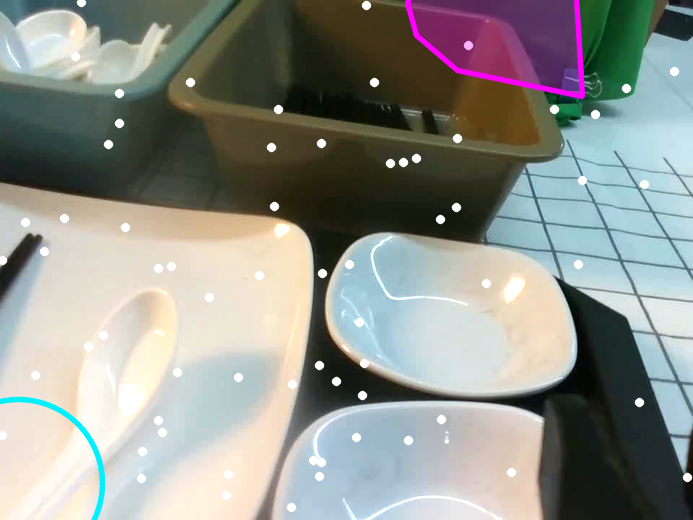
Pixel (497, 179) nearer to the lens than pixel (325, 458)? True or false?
False.
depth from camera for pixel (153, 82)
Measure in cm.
38
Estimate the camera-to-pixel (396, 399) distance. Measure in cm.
32
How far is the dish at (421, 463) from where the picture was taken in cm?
27
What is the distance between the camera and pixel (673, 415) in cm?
33
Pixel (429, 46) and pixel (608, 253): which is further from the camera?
pixel (429, 46)
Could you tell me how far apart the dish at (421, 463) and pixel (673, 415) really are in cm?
15
